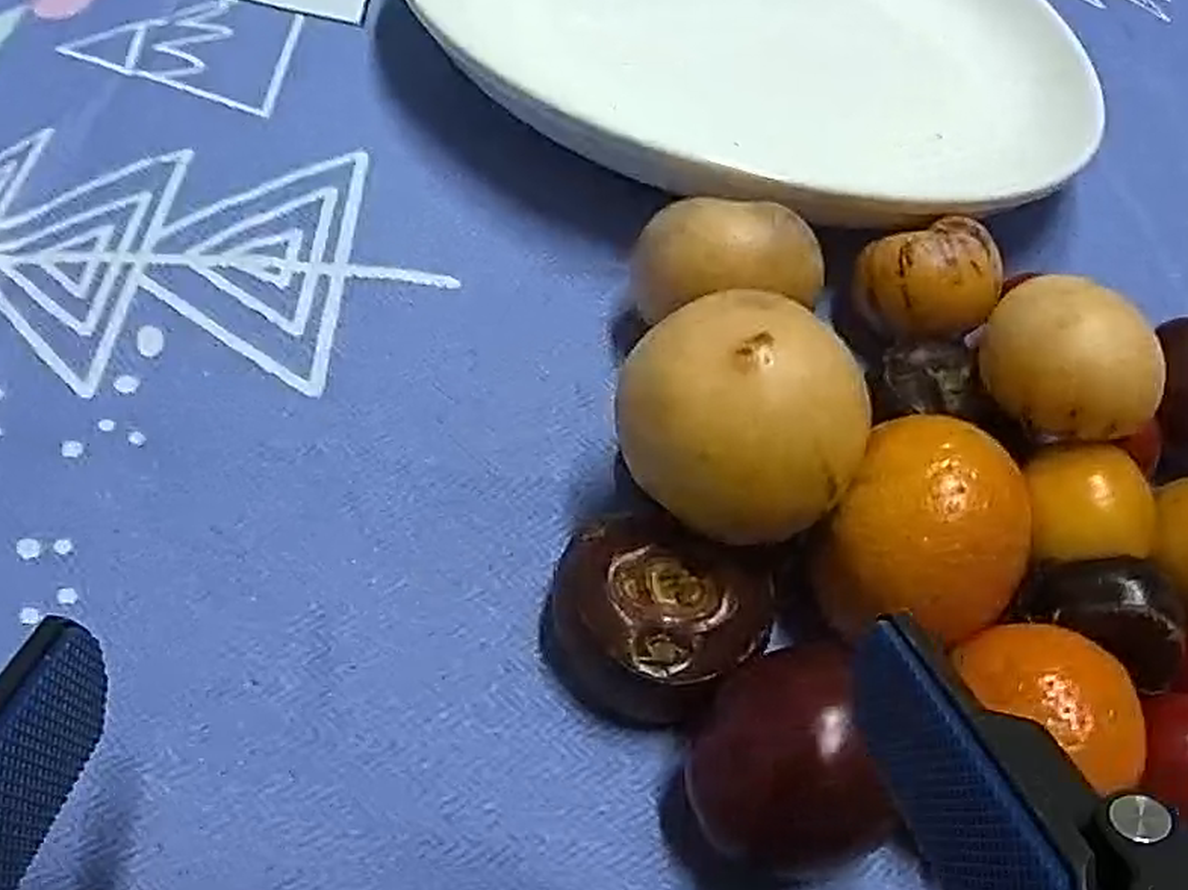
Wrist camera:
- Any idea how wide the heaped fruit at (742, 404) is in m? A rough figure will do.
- 0.04 m
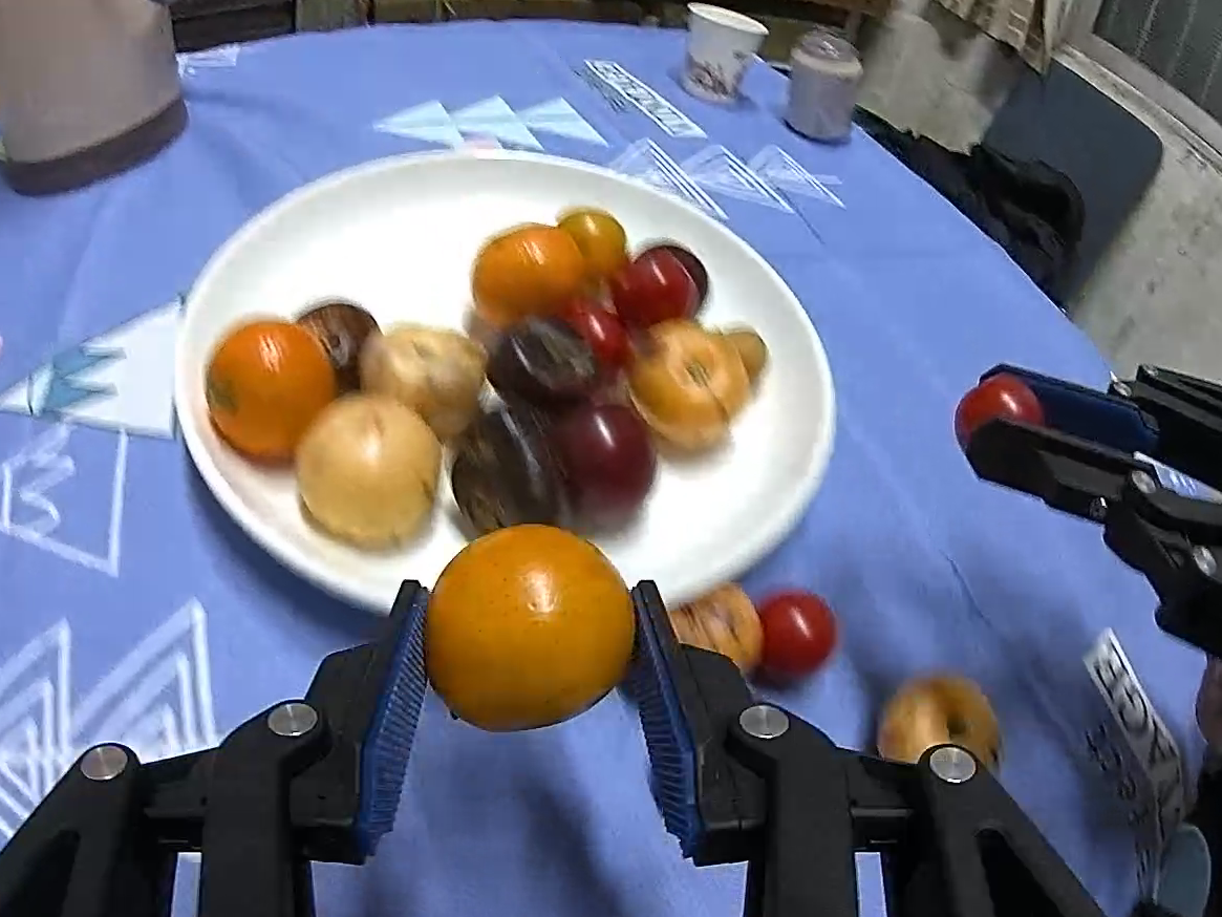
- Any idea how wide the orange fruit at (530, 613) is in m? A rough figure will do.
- 0.04 m
